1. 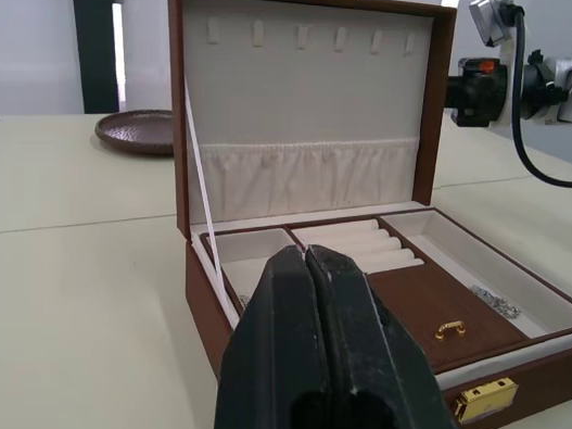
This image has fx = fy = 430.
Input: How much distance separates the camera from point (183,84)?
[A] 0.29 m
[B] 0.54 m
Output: [A]
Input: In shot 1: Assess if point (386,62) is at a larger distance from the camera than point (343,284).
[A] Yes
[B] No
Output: [A]
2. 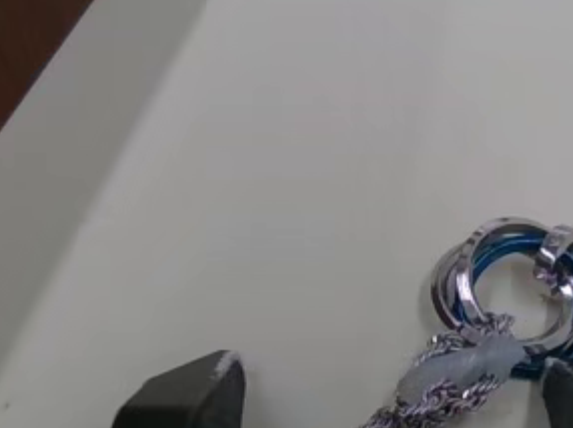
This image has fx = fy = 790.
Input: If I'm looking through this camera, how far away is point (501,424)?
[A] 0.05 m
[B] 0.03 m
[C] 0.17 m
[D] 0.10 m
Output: [D]
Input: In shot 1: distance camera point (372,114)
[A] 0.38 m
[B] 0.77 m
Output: [A]
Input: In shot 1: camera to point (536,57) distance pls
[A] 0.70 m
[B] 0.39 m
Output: [B]
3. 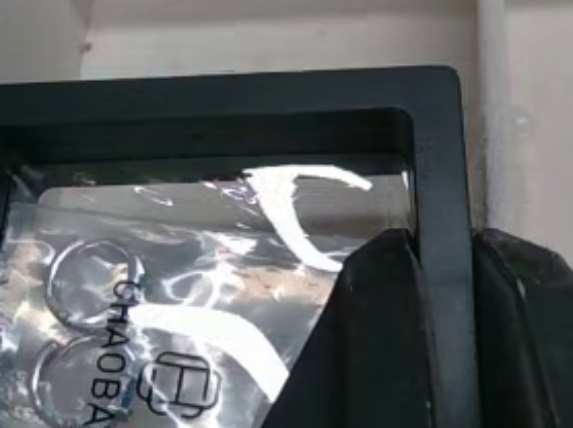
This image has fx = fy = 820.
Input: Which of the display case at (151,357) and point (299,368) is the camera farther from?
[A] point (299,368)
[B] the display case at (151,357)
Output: [B]
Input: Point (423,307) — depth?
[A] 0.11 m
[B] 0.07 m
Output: [B]
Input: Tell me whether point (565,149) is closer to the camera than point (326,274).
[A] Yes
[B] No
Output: [B]
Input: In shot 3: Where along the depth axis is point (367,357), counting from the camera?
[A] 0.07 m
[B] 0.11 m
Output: [A]
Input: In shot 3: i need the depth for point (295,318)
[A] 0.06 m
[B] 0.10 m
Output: [B]
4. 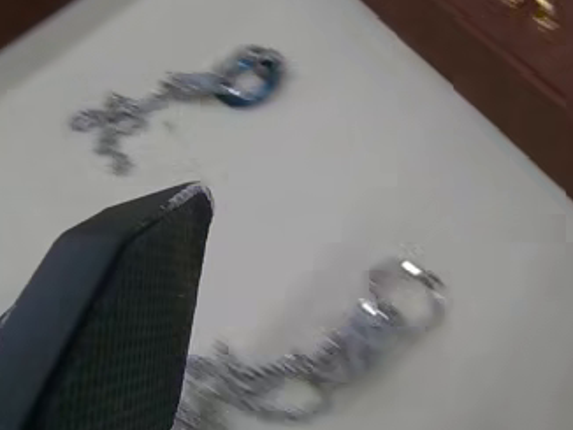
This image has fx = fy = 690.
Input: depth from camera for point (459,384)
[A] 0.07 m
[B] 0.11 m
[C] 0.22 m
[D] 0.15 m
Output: [D]
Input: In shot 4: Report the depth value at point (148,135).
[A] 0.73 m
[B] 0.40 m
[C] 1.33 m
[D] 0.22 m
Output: [D]
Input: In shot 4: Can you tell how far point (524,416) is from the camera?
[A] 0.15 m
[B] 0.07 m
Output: [A]
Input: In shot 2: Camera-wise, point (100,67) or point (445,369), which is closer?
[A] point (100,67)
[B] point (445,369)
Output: [B]
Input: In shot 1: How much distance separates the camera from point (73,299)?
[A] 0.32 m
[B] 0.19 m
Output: [A]
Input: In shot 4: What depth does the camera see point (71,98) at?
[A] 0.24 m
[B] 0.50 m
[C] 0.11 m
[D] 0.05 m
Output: [A]
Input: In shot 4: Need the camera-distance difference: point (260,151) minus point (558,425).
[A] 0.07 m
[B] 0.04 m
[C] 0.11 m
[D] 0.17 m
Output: [A]
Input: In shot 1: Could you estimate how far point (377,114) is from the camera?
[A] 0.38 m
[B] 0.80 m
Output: [A]
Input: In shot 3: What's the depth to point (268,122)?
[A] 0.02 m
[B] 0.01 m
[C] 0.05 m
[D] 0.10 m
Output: [D]
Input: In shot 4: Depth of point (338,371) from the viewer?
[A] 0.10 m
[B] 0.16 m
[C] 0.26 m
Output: [B]
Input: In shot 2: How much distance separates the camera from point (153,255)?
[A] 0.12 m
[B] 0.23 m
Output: [A]
